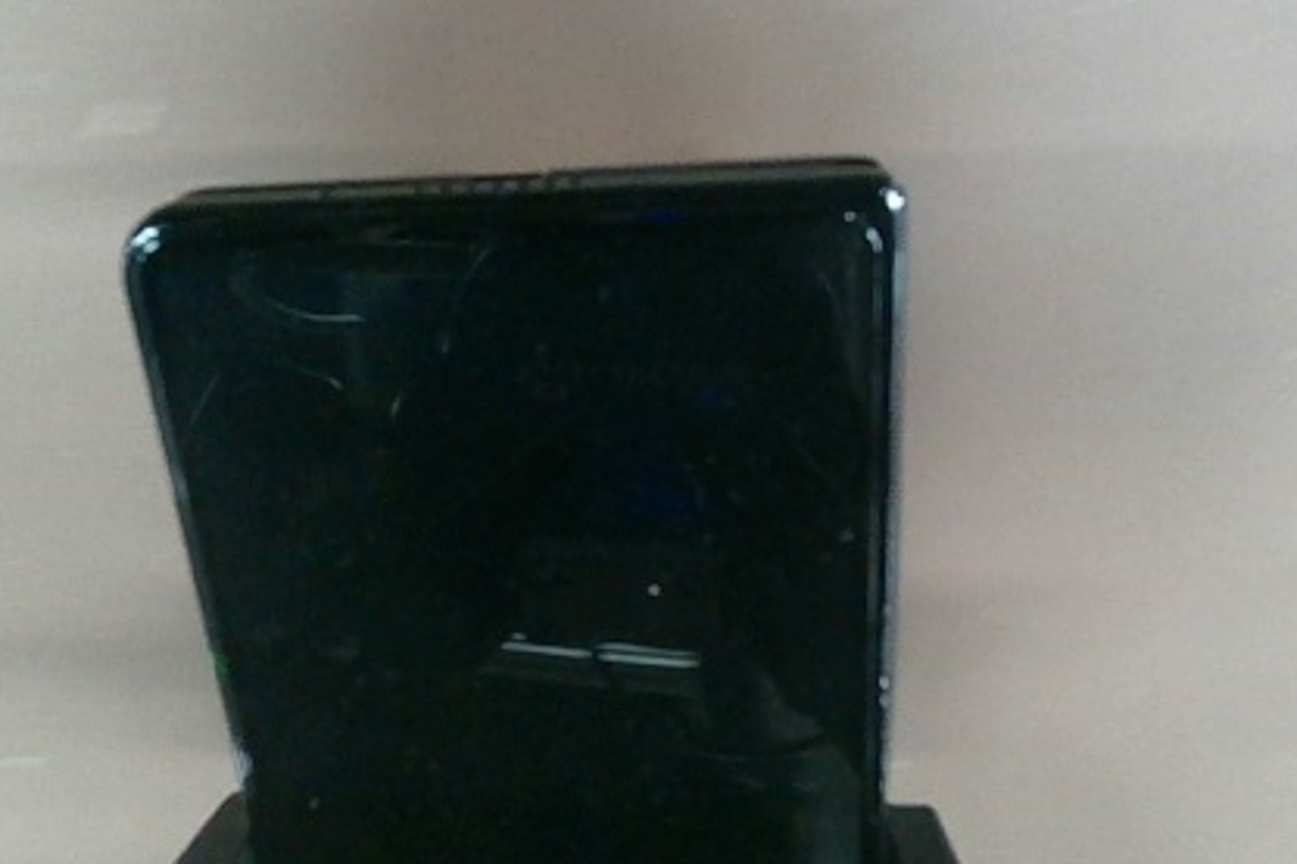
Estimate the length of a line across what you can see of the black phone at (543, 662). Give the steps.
Real size ≈ 6.9 cm
Opposite edges: (221, 675), (885, 650)
Size in pixels = √((885 - 221)² + (675 - 650)²) = 664 px
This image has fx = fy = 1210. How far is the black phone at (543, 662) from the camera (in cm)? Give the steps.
Depth = focal length · real size / size in pixels = 1210 · 6.9 / 664 = 12.6 cm
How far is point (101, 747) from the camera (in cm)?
19.2
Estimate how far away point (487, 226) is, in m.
0.107
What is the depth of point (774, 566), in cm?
11.8
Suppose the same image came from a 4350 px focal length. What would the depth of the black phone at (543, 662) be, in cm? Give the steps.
Depth = focal length · real size / size in pixels = 4350 · 6.9 / 664 = 45.2 cm
